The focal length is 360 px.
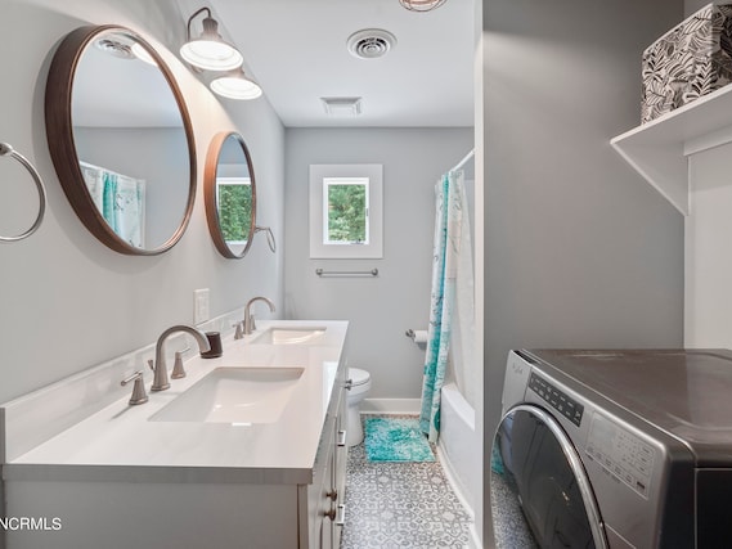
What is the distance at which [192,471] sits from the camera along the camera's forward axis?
62 centimetres

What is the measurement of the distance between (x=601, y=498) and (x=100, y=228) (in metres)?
1.16

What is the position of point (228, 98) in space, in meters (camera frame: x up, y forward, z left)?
(0.80, 1.61, 0.63)

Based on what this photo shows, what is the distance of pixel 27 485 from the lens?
63cm

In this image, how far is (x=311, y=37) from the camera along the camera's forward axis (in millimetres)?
1744

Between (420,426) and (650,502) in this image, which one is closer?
(650,502)

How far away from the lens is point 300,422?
2.60ft

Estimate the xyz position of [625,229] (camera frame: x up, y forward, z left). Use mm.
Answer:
(173, 1406, -998)

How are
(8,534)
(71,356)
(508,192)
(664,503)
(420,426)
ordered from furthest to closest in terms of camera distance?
(420,426) > (508,192) > (71,356) > (8,534) > (664,503)

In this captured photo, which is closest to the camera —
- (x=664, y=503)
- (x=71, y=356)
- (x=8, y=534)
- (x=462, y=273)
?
(x=664, y=503)

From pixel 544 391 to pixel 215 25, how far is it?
4.68 feet

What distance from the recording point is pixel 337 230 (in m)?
2.94

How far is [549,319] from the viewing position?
1.40 m

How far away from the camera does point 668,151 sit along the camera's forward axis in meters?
1.35

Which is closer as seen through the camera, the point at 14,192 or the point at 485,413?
the point at 14,192

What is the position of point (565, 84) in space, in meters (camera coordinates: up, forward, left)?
(0.73, 1.40, -0.76)

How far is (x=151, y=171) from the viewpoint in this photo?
42.0 inches

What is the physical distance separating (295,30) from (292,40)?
8 centimetres

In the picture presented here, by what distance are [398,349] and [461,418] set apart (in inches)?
42.2

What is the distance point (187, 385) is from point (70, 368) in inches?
11.9

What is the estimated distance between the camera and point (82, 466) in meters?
0.62

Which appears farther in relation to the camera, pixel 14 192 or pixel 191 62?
pixel 191 62

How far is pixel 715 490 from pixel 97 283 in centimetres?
125
